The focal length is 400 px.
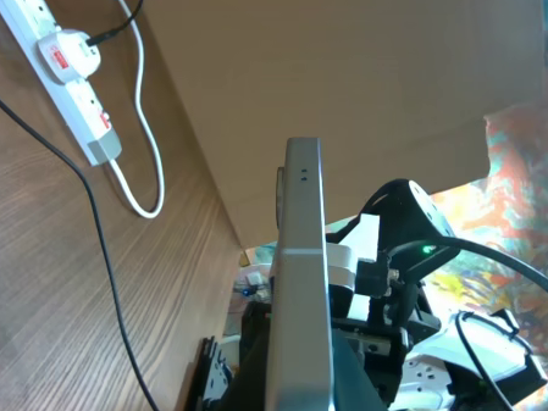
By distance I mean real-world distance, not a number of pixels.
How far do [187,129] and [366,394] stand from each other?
85.8cm

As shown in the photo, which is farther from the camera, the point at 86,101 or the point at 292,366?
the point at 86,101

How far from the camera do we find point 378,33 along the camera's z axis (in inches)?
31.84

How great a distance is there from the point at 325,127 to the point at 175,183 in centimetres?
36.6

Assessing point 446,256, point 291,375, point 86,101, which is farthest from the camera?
point 86,101

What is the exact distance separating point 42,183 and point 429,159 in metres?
0.798

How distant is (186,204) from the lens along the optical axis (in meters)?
0.755

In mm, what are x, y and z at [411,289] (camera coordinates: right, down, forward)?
(100, 61, 280)

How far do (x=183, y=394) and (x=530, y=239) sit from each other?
9.463 ft

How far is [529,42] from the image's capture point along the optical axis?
0.809 m

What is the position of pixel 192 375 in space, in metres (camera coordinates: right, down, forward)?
(-0.122, 0.255, 0.598)

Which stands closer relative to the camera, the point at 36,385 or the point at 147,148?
the point at 36,385

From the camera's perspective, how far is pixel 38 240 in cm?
38.7

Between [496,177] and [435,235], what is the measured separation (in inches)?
103.06

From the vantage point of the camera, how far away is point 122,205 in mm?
545

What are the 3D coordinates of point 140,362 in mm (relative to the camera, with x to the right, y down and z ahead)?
(-160, 191, 485)

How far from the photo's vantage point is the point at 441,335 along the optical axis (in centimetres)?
36.5

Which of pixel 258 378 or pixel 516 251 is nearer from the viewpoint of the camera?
pixel 258 378

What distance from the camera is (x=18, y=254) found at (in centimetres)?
36.2

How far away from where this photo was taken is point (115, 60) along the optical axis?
2.096ft

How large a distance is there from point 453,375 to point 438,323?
0.183 meters

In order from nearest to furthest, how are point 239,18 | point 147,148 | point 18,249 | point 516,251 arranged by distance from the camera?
1. point 18,249
2. point 147,148
3. point 239,18
4. point 516,251

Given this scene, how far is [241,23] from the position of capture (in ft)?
2.673
